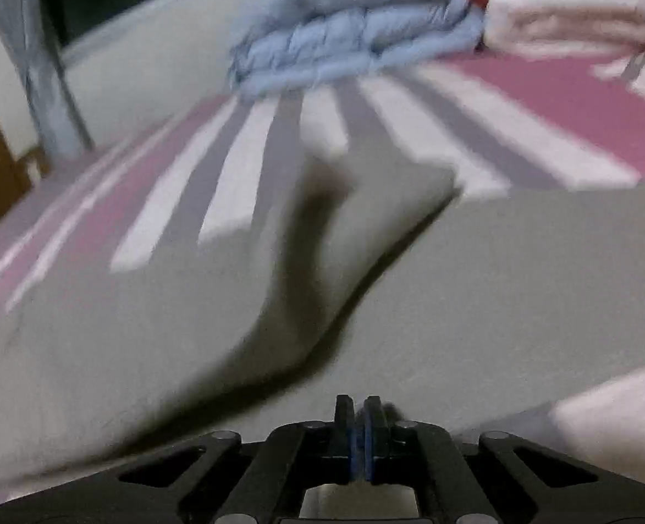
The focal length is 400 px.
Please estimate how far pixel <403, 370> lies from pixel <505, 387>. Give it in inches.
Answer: About 1.9 inches, straight-line.
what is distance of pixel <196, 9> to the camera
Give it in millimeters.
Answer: Estimated at 1430 millimeters.
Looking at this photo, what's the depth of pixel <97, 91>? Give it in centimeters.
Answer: 151.8 centimeters or so.
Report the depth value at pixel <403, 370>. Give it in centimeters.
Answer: It's roughly 18.6 centimeters from the lens.
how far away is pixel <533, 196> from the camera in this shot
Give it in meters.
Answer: It's roughly 0.274 meters from the lens.
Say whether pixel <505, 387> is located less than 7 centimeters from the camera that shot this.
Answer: Nope.
